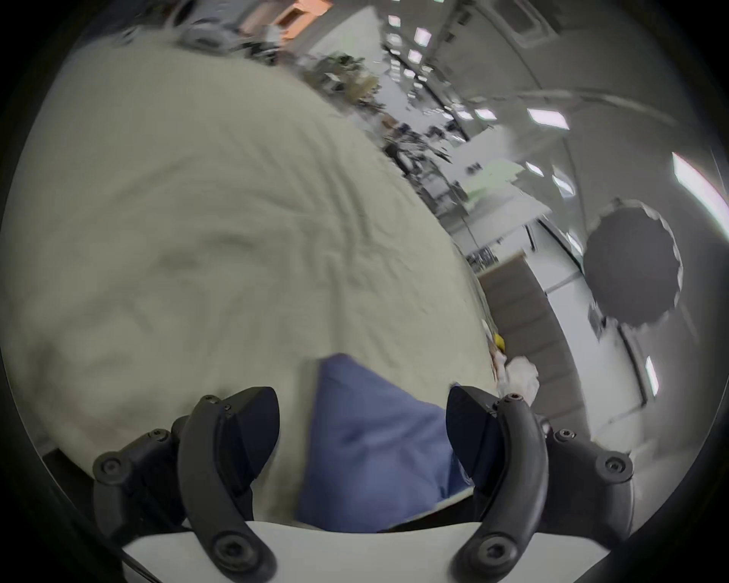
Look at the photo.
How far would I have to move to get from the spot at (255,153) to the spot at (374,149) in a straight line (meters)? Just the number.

0.731

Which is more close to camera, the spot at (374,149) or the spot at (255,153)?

spot at (255,153)

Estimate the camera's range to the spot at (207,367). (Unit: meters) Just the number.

0.095

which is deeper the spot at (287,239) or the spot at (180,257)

spot at (287,239)

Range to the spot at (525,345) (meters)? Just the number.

0.851

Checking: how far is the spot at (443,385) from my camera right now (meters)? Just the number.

0.311

